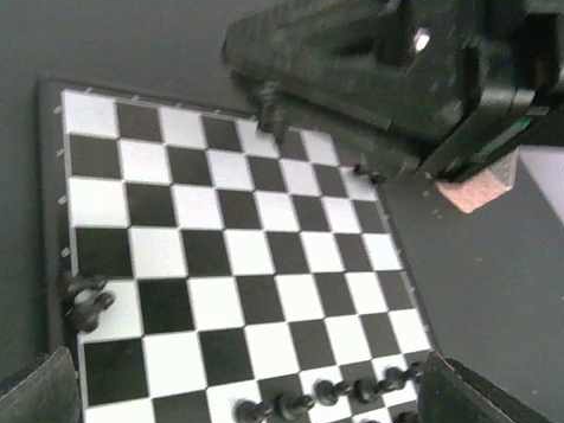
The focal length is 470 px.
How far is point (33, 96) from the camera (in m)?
0.296
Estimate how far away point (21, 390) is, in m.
0.076
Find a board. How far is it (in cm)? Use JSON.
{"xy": [247, 254], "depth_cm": 30.3}
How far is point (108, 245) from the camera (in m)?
0.259
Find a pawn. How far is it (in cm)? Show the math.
Position in the image: (328, 393)
Edge pixels: (315, 393), (351, 393)
Size in the image = 351 − 315 = 36 px
Actual size ≈ 2.1 cm
Distance from the camera = focal length × actual size / size in the image = 470 × 2.1 / 36 = 27.4 cm
